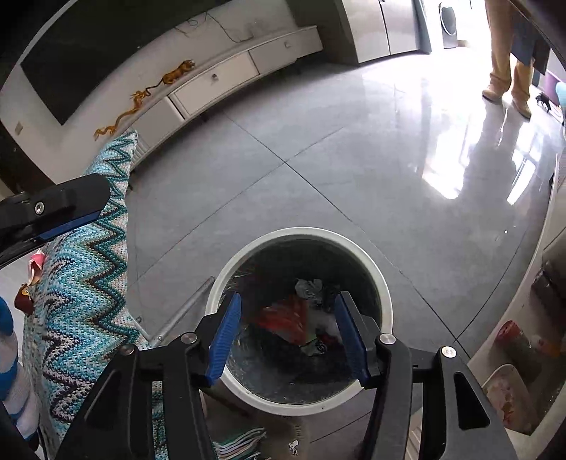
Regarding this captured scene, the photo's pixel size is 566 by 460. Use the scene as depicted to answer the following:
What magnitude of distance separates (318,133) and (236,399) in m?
0.955

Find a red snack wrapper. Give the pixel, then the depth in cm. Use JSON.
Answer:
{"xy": [286, 318], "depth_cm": 39.4}

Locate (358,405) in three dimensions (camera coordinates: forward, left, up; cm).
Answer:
(35.4, -15.3, -35.5)

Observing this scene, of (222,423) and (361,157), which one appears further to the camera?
(361,157)

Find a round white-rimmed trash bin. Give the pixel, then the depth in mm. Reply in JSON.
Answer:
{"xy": [304, 233], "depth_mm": 299}

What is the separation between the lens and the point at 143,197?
43.74 inches

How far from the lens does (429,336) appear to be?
1.240 feet

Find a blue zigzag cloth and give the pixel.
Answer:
(88,283)

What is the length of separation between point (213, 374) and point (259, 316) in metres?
0.326

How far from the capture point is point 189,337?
0.257 ft

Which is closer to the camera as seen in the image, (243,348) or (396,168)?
(243,348)

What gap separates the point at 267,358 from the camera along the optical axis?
34.8 centimetres

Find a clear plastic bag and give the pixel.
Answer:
(327, 324)

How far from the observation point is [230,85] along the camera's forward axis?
1146 mm

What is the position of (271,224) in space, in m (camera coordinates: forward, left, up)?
(0.669, 0.052, 0.048)

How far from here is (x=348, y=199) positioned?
2.051ft

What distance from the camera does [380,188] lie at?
60.8 centimetres

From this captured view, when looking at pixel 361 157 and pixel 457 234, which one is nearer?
pixel 457 234

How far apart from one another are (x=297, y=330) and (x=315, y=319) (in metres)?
0.040

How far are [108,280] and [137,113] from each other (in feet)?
4.603

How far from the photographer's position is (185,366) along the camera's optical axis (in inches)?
2.46
